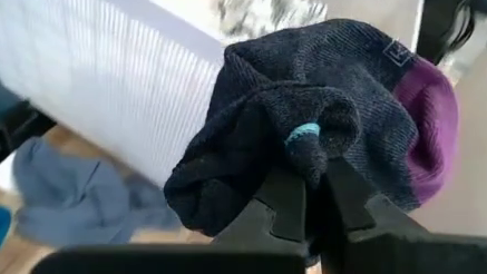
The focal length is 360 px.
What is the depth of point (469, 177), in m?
0.344
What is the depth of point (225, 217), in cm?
10.9
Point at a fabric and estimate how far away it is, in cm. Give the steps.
Location: (324, 76)
Endpoints: (193, 138), (456, 103)
Size in pixels = sqrt((456 - 193)**2 + (138 - 103)**2) = 265 px
Real size ~ 9.1 cm
Depth = focal length * real size / size in pixels = 360 * 9.1 / 265 = 12.4 cm
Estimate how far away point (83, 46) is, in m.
0.271
